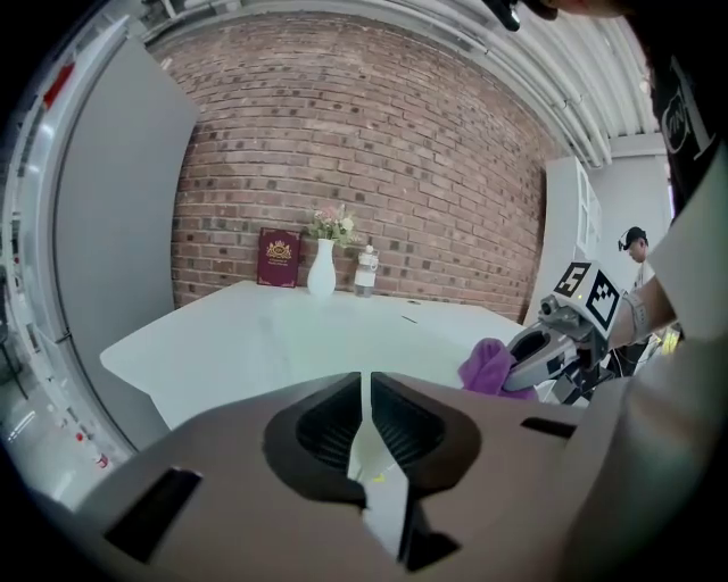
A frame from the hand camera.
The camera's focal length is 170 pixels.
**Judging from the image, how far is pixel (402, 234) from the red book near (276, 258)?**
21.2 in

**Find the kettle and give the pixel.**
This photo doesn't show any kettle.

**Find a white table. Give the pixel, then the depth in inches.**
(226, 340), 10.1 in

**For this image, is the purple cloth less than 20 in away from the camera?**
yes

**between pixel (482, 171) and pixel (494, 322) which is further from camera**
pixel (482, 171)

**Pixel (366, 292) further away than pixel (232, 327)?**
yes

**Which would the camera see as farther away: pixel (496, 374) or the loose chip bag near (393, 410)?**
I can't see the loose chip bag here.

